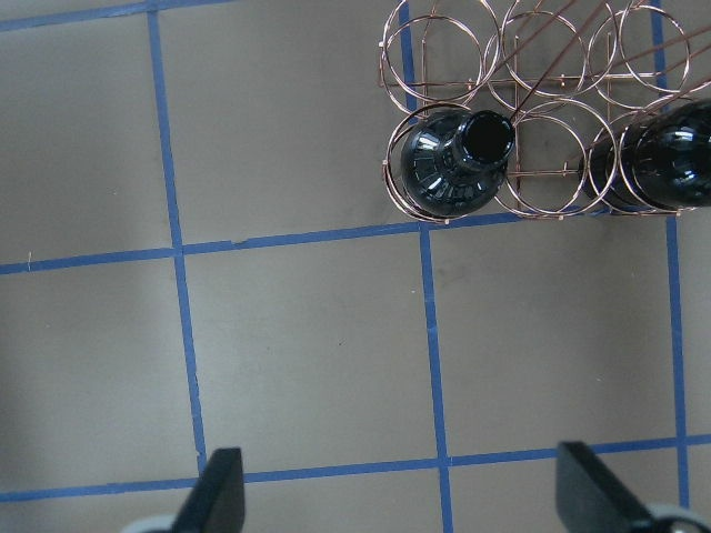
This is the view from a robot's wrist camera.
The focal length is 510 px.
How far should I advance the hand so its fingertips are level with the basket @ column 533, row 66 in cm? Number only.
34

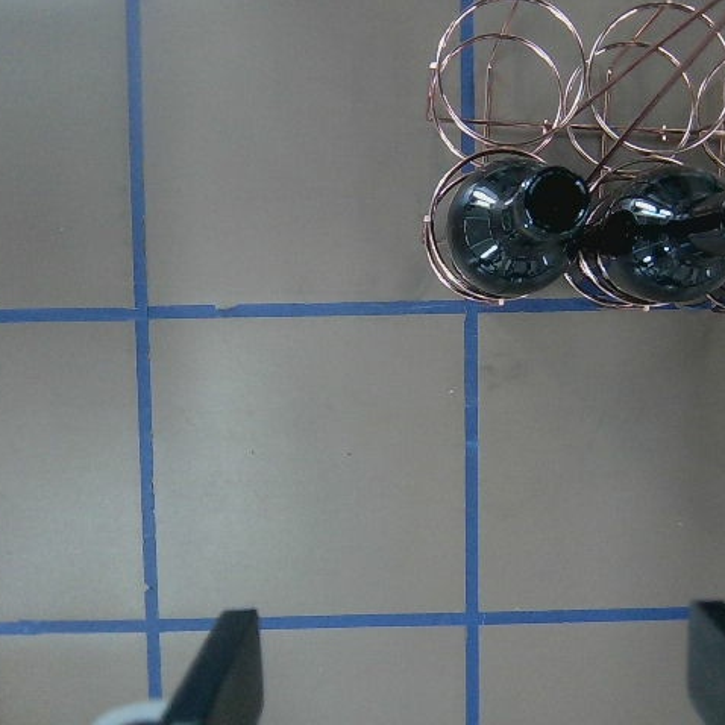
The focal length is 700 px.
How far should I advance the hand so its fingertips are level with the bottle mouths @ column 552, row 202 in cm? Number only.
12

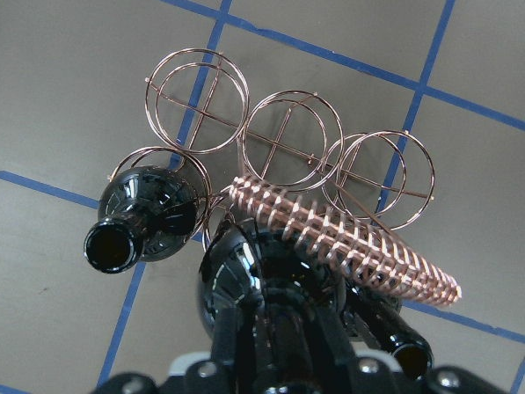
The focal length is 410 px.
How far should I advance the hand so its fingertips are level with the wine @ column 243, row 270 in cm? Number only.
3

